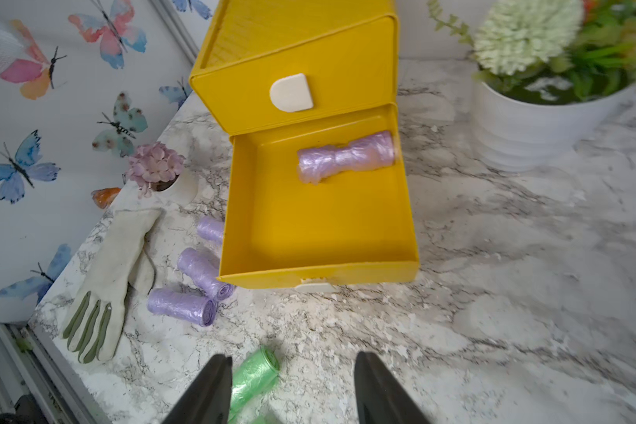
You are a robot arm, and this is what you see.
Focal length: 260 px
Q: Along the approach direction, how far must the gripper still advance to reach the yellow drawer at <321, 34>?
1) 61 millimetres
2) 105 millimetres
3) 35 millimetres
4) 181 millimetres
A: 4) 181 millimetres
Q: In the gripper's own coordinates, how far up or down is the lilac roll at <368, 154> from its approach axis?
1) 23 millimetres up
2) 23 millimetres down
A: 1) 23 millimetres up
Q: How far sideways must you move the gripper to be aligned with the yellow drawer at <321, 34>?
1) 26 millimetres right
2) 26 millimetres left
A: 1) 26 millimetres right
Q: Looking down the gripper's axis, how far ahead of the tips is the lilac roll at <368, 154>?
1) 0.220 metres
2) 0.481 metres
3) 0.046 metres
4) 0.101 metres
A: 1) 0.220 metres
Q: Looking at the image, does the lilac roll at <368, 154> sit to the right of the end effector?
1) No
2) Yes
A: 2) Yes
